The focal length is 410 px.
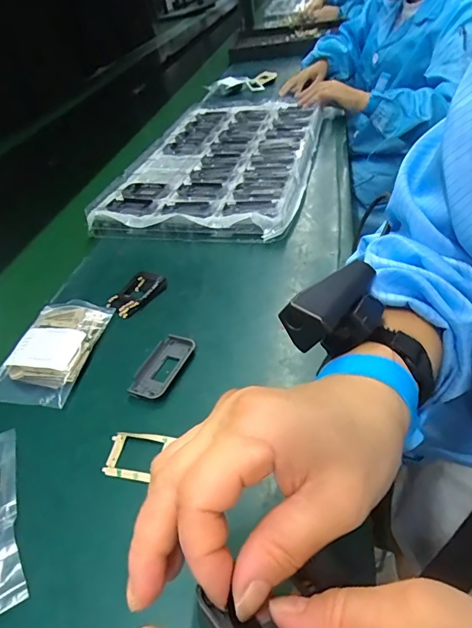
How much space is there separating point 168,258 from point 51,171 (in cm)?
88.0

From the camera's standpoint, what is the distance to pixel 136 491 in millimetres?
309

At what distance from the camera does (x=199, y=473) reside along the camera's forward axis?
0.537 ft

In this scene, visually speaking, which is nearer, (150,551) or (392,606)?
(392,606)

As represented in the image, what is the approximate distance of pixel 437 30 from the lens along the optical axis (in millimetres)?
875

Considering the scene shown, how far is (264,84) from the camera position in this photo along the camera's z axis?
114.2 cm

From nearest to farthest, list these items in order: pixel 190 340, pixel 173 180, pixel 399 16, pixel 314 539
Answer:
pixel 314 539 < pixel 190 340 < pixel 173 180 < pixel 399 16

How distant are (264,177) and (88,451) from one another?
18.64 inches

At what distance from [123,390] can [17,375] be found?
112 millimetres

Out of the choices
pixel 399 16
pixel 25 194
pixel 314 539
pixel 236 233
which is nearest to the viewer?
pixel 314 539

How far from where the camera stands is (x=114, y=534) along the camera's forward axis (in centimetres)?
29.0

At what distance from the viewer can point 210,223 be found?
0.56 meters

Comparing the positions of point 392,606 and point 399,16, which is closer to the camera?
point 392,606

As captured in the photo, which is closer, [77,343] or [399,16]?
[77,343]

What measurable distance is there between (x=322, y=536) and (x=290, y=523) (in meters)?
0.01

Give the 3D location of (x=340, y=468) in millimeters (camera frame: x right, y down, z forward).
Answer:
(43, 64, 169)

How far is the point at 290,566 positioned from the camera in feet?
0.55

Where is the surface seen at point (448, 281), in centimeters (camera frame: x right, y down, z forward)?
(13.8, -2.1, 26.6)

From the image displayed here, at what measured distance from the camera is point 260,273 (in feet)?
1.68

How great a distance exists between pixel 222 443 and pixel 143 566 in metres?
0.06

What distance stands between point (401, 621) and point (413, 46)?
3.614 feet

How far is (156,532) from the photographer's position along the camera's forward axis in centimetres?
17.3

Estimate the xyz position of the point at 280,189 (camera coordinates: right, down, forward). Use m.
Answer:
(0.064, -0.180, 0.596)
